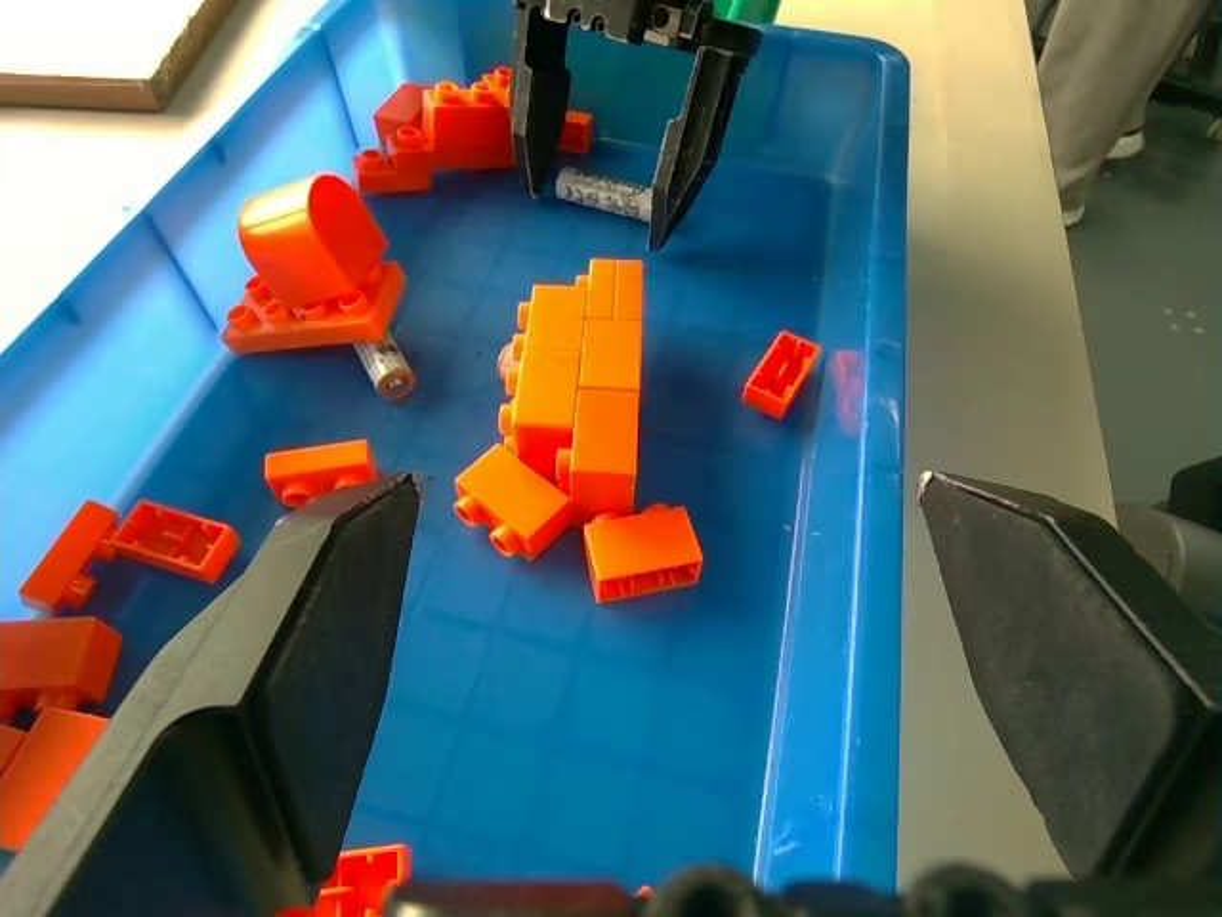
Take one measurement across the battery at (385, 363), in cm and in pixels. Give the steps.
Physical size ≈ 2.0 cm
Edge pixels: (374, 342), (403, 396)
Size in the image = sqrt((403 - 374)^2 + (396 - 342)^2) = 61 px
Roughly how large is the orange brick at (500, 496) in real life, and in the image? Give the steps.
Physical size ≈ 3.2 cm
Edge pixels: (469, 470), (552, 540)
Size in the image = sqrt((552 - 469)^2 + (540 - 470)^2) = 109 px
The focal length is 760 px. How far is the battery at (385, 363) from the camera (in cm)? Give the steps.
Distance from the camera = focal length * physical size / size in the image = 760 * 2.0 / 61 = 24.9 cm
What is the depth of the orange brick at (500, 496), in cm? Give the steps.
Distance from the camera = focal length * physical size / size in the image = 760 * 3.2 / 109 = 22.3 cm
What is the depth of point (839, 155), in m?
0.31
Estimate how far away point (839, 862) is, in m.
0.12
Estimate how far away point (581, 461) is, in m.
0.20
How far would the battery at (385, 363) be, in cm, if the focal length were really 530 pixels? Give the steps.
Distance from the camera = focal length * physical size / size in the image = 530 * 2.0 / 61 = 17.4 cm
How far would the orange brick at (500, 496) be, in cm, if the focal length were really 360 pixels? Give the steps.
Distance from the camera = focal length * physical size / size in the image = 360 * 3.2 / 109 = 10.6 cm
